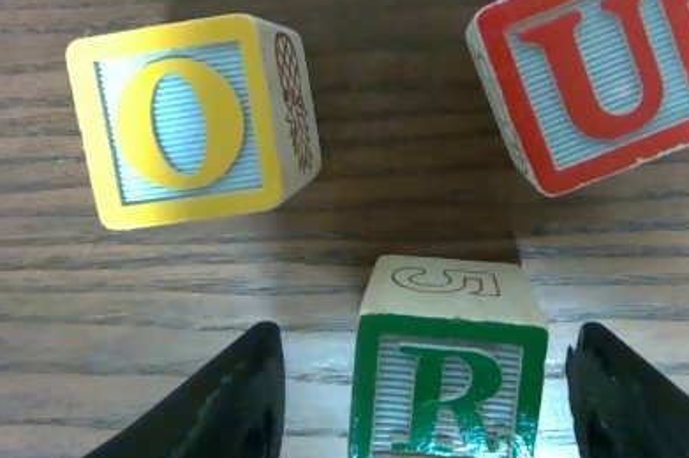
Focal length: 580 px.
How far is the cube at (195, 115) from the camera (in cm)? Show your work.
Physical span ≈ 2.9 cm
Opposite edges: (180, 23), (212, 216)
Span in pixels = √((212 - 180)² + (216 - 23)²) = 196 px
Distance = focal length × physical span / span in pixels = 580 × 2.9 / 196 = 8.6 cm
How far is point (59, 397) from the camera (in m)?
0.123
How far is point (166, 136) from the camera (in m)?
0.086
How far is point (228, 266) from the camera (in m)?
0.119
